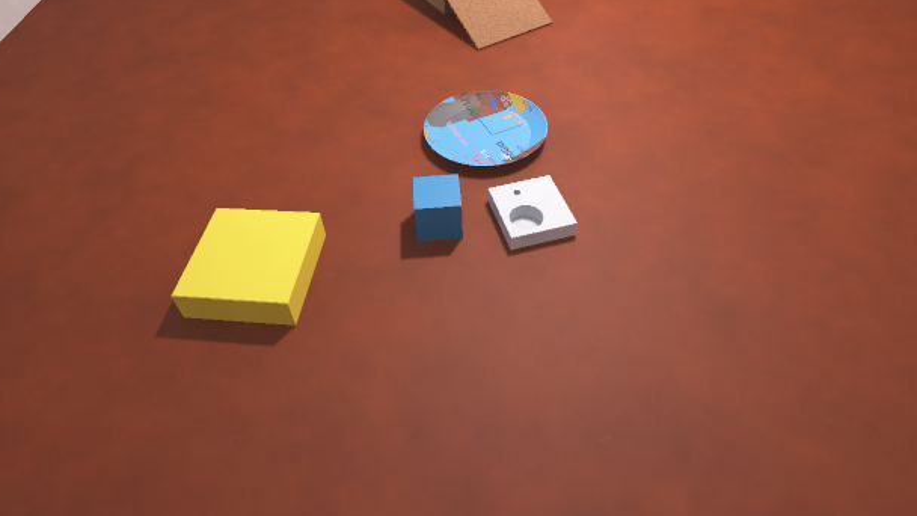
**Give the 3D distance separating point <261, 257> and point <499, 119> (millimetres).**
320

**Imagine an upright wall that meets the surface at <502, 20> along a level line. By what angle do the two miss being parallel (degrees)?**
65

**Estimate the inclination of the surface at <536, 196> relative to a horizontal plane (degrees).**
0

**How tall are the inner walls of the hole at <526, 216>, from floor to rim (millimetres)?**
14

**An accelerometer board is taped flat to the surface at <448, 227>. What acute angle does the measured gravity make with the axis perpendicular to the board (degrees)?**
90

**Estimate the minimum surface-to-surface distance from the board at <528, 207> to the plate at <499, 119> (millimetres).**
33

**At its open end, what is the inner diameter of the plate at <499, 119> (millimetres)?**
135

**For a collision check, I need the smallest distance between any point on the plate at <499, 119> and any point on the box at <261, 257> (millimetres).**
151

